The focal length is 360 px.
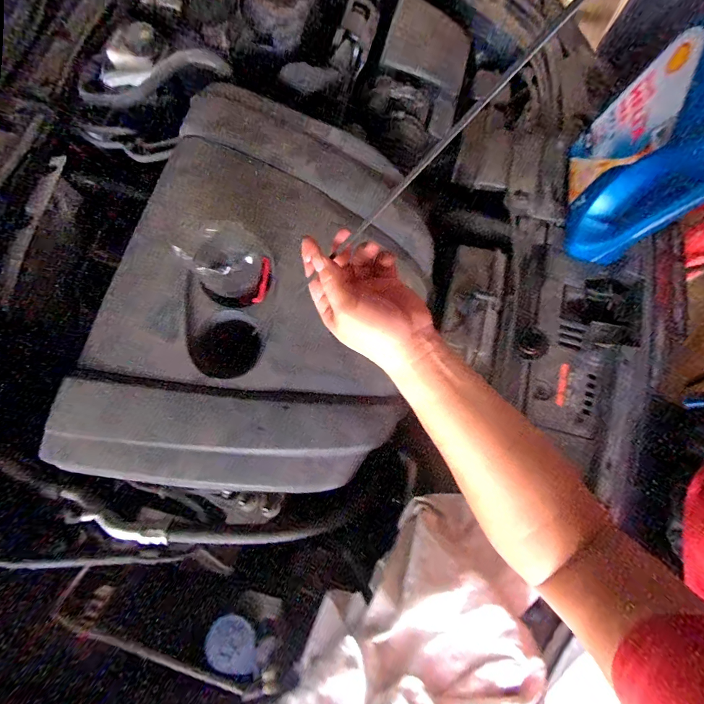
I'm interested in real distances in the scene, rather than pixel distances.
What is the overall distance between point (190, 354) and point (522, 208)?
0.585 metres

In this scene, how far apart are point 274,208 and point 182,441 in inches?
13.02

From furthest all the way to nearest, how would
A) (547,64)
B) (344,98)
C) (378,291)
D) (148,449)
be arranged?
(547,64) → (344,98) → (148,449) → (378,291)

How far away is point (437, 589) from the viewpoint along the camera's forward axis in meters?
0.401

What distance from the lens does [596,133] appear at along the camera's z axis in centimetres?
59.2

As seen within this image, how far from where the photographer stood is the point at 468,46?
699 millimetres

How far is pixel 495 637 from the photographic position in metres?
0.389

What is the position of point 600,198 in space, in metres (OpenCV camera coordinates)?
(0.387, -0.238, 0.554)

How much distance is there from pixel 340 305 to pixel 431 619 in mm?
361

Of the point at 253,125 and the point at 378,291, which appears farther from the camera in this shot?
the point at 253,125

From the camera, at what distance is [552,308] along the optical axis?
0.590 meters

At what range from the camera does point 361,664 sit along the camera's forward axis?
38.1cm

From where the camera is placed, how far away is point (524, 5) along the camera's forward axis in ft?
2.424

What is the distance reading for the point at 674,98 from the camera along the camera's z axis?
18.20 inches

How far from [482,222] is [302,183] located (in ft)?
1.025

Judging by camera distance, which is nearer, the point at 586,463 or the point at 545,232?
the point at 586,463

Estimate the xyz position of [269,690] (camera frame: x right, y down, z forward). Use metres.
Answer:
(-0.098, 0.402, 0.424)

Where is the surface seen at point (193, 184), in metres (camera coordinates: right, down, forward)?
(-0.222, -0.235, 0.499)

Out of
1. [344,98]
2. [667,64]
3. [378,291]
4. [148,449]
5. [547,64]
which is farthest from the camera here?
[547,64]

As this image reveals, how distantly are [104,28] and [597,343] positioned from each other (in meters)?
0.966

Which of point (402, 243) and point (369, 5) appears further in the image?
point (369, 5)

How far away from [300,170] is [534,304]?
42.4 cm

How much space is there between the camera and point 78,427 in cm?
41.6
